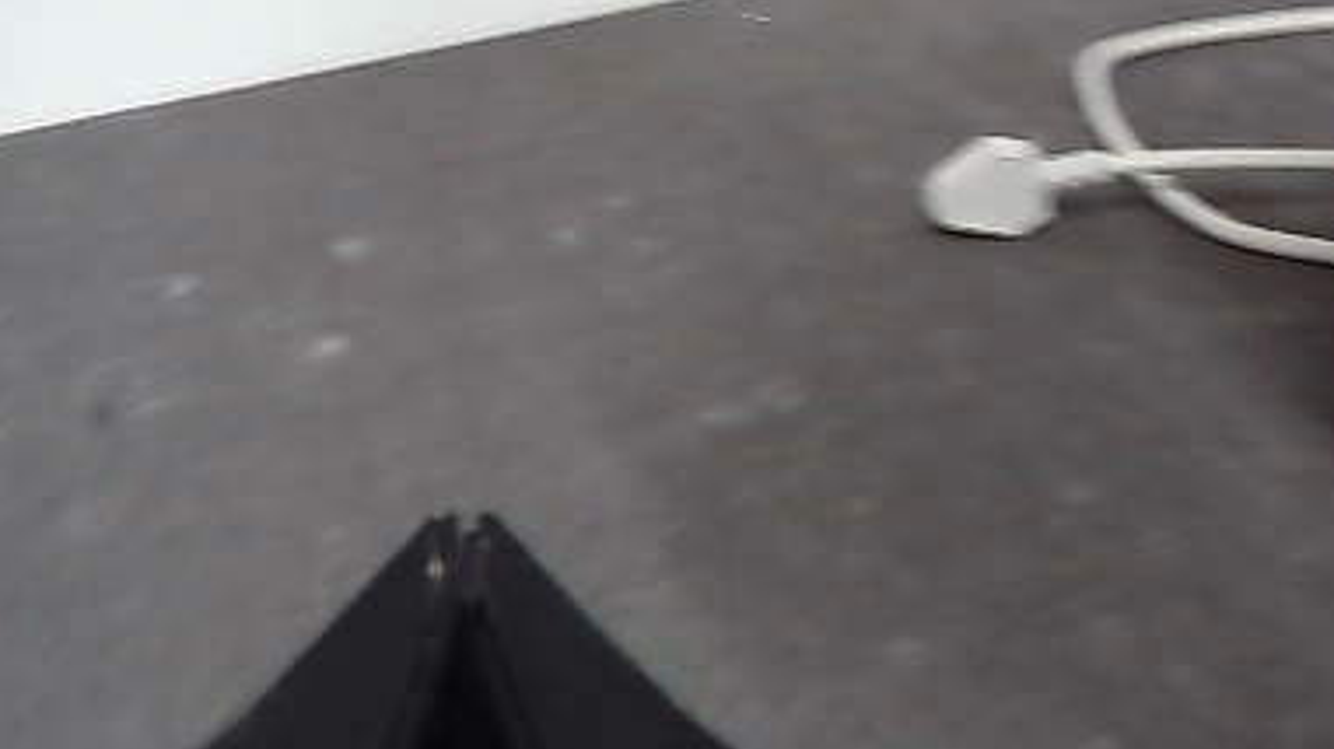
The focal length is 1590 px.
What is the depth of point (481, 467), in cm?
45.4
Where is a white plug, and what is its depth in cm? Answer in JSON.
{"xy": [989, 190], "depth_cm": 53.1}
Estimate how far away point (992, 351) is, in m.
0.471
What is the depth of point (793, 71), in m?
0.682
